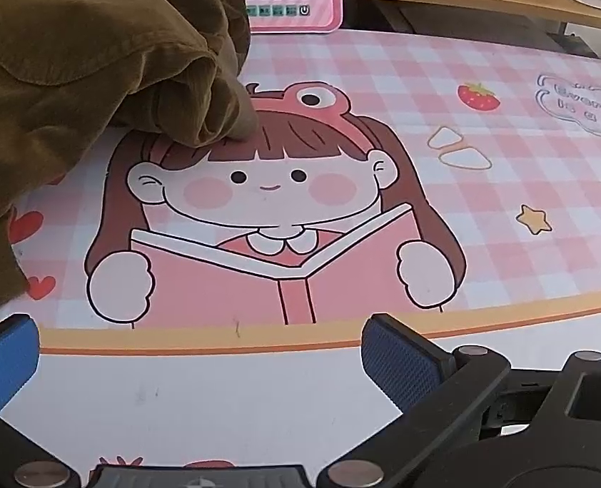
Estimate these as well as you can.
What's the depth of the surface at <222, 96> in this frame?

29.8cm

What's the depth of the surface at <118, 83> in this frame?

23.7cm

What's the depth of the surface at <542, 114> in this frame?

41.1cm

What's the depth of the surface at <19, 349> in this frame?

10.8cm

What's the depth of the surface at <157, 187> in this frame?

30.4cm

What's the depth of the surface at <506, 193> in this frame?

33.6cm

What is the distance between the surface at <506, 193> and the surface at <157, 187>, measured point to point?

22.4cm

